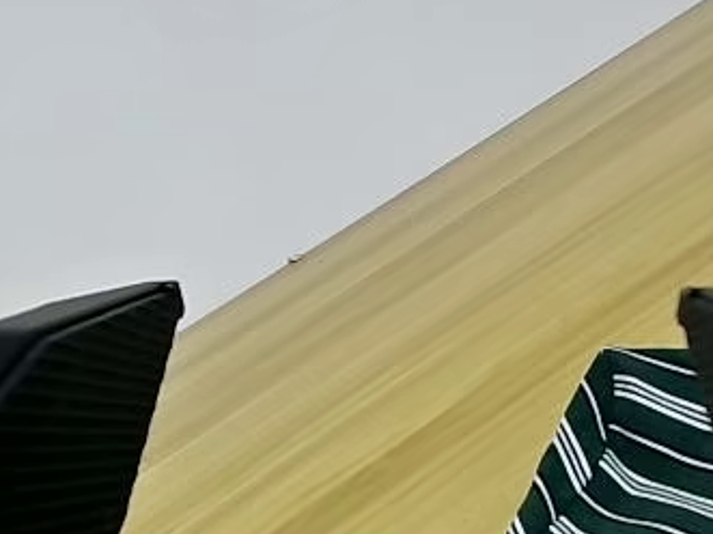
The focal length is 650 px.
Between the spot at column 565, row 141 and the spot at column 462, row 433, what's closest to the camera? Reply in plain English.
Looks like the spot at column 462, row 433.
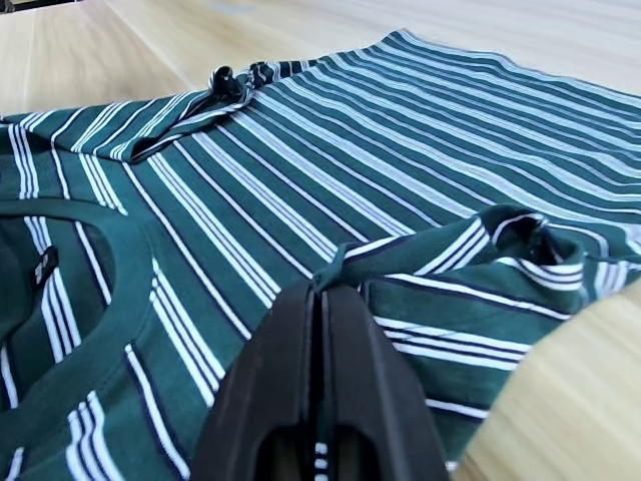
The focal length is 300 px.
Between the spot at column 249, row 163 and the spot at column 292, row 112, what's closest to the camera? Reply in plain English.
Looks like the spot at column 249, row 163.
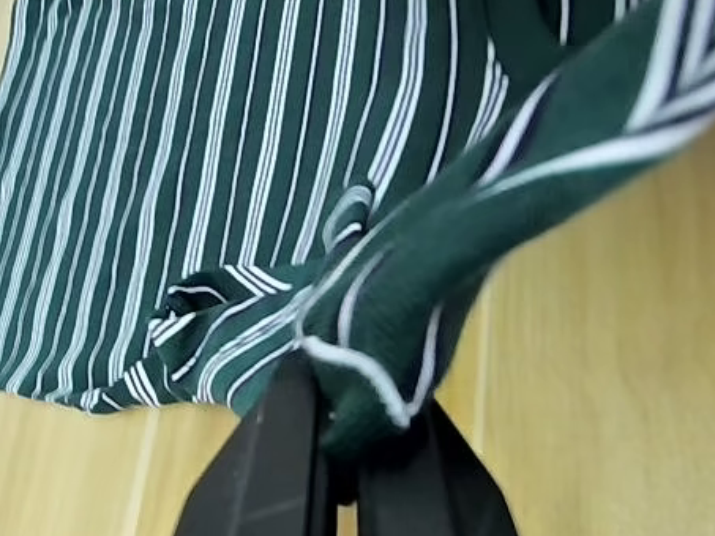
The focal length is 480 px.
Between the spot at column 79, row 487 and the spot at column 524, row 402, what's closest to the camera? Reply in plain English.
Looks like the spot at column 524, row 402.
